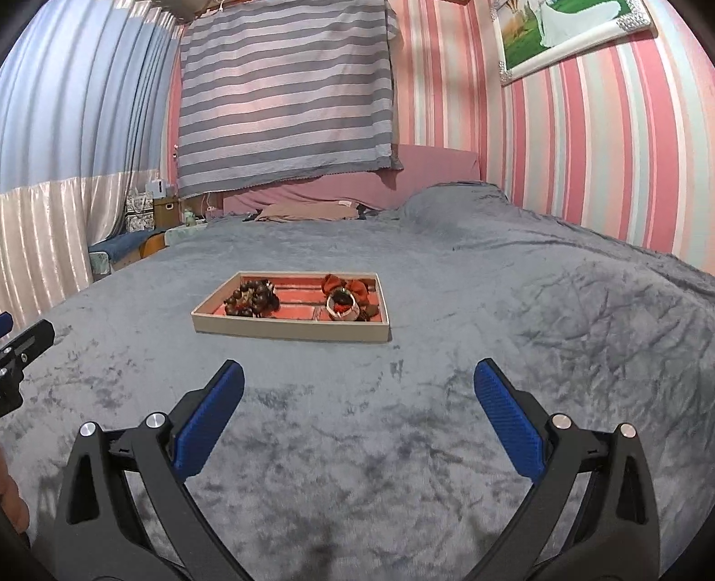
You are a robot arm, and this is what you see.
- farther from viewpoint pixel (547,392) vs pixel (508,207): Pixel (508,207).
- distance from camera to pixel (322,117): 1.74 m.
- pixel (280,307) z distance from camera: 0.54 m.
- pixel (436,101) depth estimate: 1.82 m.
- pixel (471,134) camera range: 1.92 m.
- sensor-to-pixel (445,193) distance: 1.65 m.
